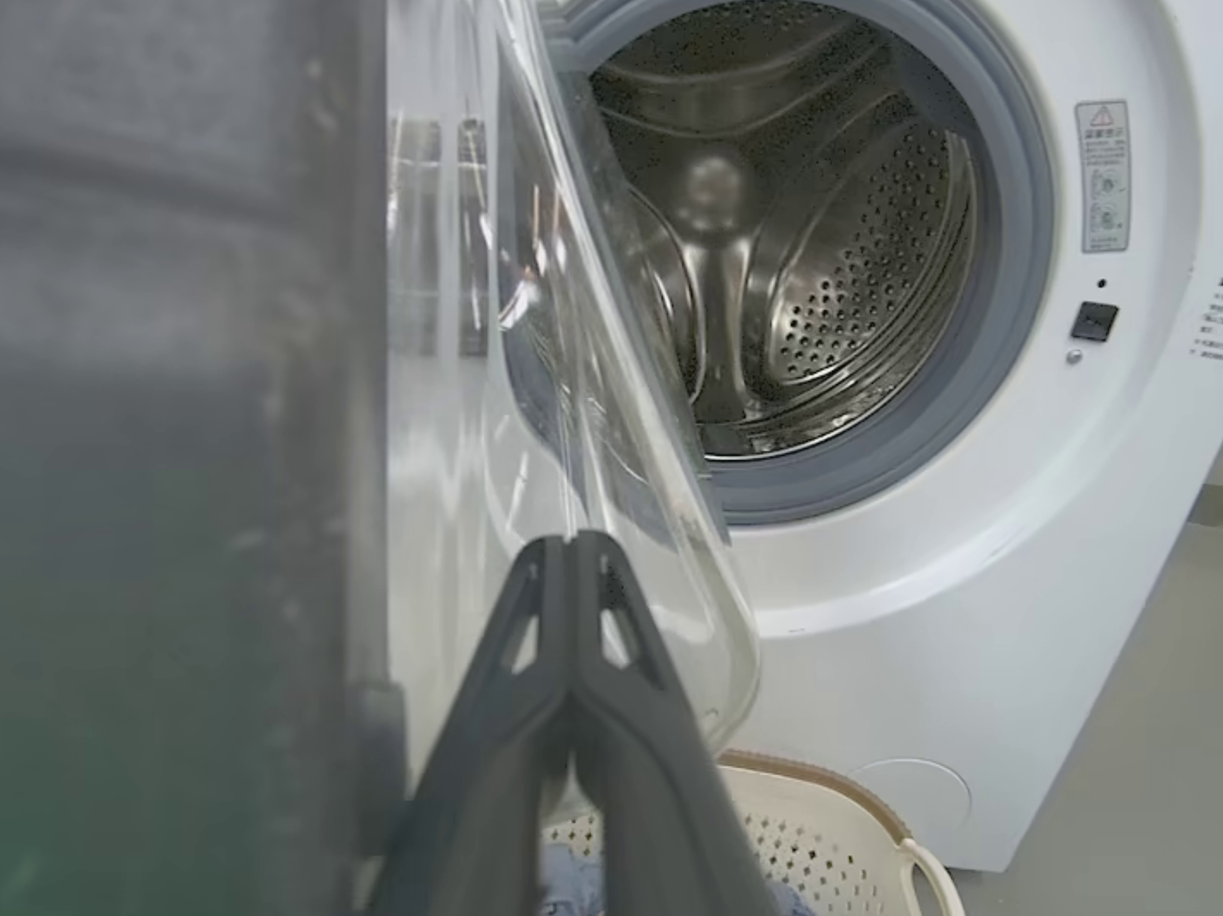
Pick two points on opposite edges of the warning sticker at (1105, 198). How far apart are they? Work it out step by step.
Actual size ~ 7.8 cm
Endpoints: (1102, 102), (1108, 252)
Size in the image = sqrt((1108 - 1102)**2 + (252 - 102)**2) = 150 px
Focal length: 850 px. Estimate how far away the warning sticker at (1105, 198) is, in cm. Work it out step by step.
Distance from the camera = focal length * actual size / size in the image = 850 * 7.8 / 150 = 44.2 cm
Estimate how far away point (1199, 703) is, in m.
0.88
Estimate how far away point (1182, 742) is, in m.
0.82
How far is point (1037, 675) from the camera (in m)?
0.55
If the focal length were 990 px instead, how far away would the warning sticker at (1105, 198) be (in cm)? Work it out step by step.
Distance from the camera = focal length * actual size / size in the image = 990 * 7.8 / 150 = 51.5 cm
